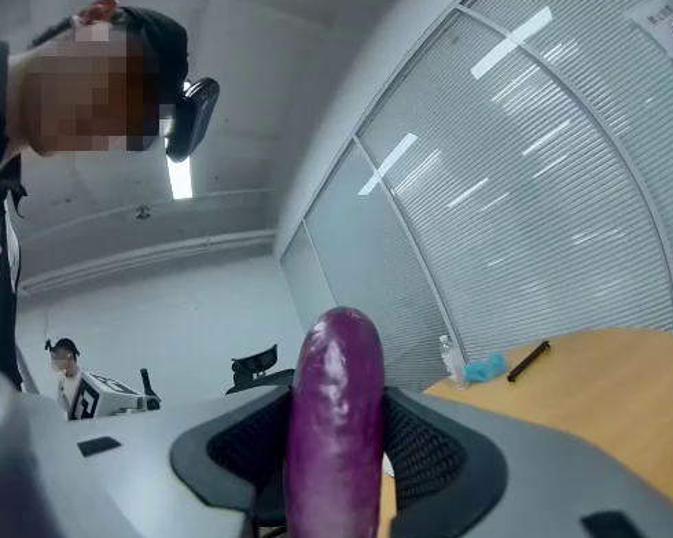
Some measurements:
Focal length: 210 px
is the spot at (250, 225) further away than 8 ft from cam yes
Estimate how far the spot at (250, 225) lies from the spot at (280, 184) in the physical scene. 3.0 ft
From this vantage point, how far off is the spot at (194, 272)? 9.0 ft
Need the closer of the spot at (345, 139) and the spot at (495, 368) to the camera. the spot at (495, 368)
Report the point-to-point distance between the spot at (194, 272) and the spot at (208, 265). 0.8 ft
